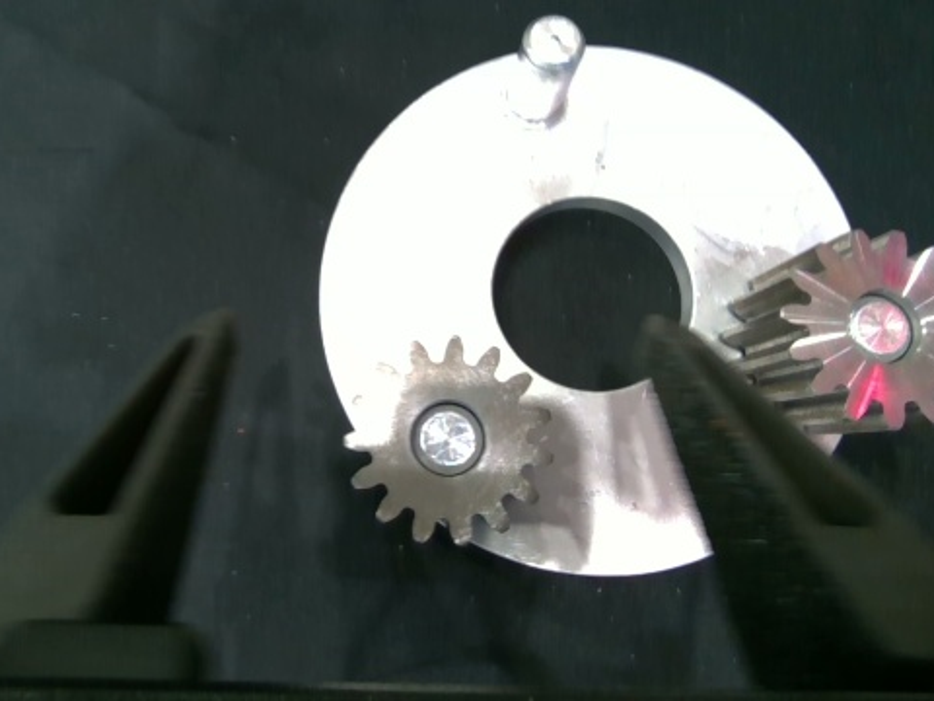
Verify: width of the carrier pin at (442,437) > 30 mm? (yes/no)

No.

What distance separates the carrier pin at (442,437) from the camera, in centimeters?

13.9 cm.

